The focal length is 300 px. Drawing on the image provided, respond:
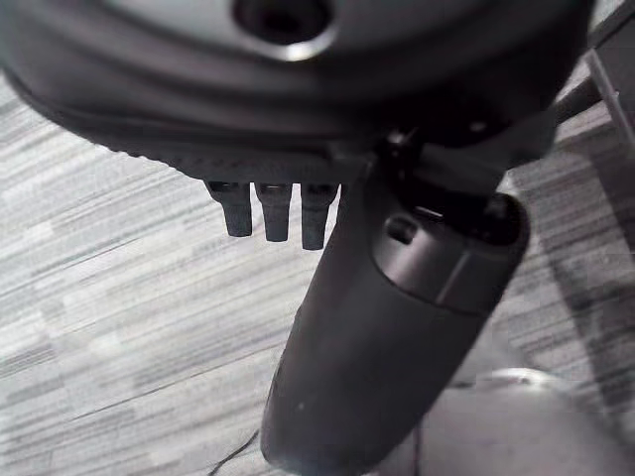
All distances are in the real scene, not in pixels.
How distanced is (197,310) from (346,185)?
0.642 meters

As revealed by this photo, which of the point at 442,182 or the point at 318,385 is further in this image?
the point at 318,385

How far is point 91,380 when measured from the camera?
0.667 metres

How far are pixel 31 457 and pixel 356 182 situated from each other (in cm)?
104.2

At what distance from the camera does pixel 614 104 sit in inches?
12.87

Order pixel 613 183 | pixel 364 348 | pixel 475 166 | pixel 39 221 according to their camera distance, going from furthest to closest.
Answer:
1. pixel 39 221
2. pixel 613 183
3. pixel 364 348
4. pixel 475 166

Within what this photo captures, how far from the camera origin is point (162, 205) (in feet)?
2.168

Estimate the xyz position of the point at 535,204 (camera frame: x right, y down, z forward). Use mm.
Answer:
(411, -82, 568)

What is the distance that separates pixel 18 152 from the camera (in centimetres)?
69.4

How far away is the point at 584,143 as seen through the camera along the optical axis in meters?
0.566

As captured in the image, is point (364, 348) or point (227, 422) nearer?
point (364, 348)

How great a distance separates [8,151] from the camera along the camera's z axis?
27.41 inches

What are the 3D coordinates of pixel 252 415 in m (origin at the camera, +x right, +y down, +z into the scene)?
(-0.141, 0.353, 0.629)

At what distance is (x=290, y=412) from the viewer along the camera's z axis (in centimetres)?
12.0

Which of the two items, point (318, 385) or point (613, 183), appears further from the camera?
point (613, 183)

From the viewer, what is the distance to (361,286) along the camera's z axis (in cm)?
7.9

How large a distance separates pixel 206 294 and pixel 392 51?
669 mm

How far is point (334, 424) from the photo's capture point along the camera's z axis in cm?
11.1

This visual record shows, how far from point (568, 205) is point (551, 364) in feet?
0.990

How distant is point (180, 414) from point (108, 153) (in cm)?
60.2

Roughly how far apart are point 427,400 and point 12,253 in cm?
96.2

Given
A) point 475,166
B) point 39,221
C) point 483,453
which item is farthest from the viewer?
point 39,221

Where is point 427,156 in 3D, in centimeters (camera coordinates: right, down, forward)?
(2.3, -1.9, 6.3)
